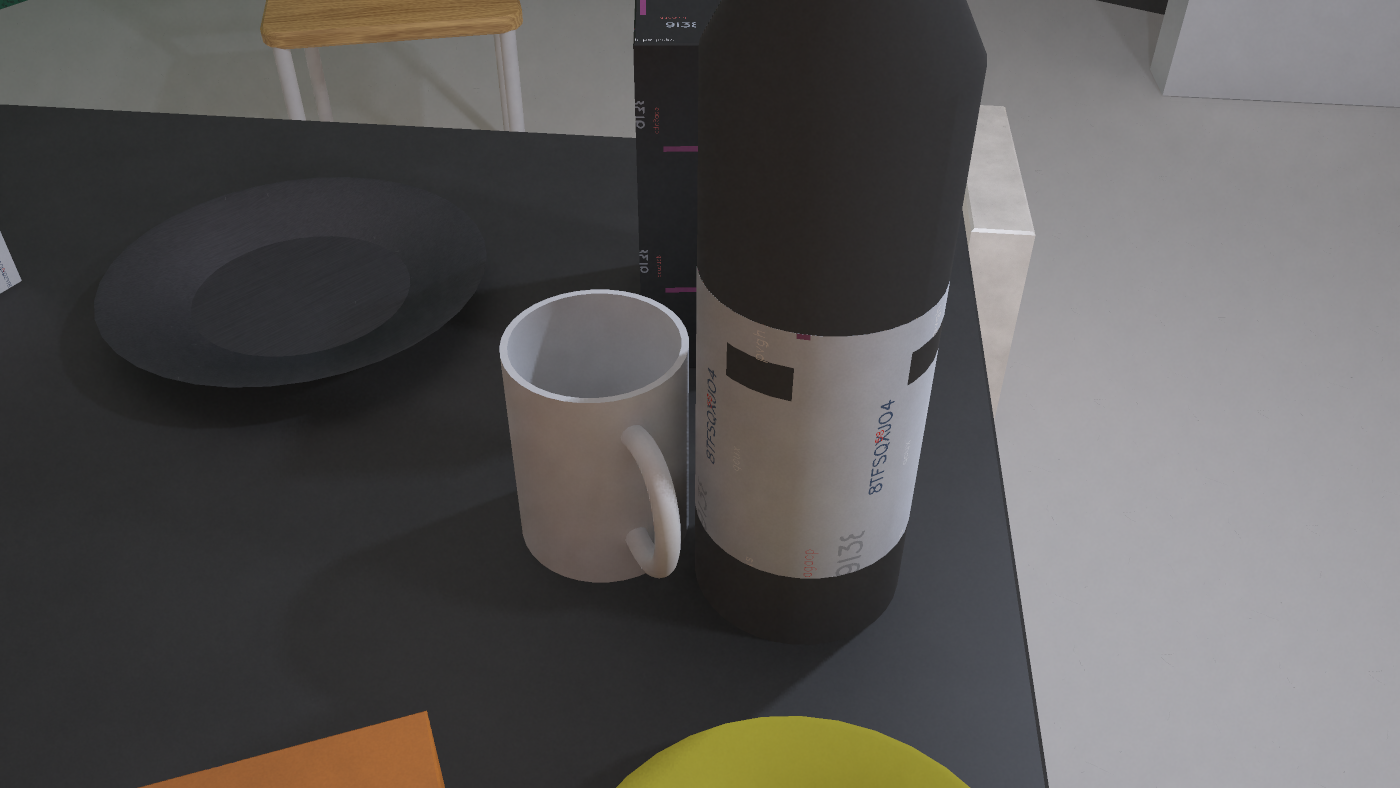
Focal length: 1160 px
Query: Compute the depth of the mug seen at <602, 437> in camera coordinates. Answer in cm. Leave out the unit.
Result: 44.2
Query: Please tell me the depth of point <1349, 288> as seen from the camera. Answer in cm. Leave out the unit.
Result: 218.9
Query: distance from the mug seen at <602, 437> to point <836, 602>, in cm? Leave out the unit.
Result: 11.2
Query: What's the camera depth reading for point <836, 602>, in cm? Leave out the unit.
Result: 45.5
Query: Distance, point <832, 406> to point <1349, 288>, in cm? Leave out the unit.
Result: 216.1
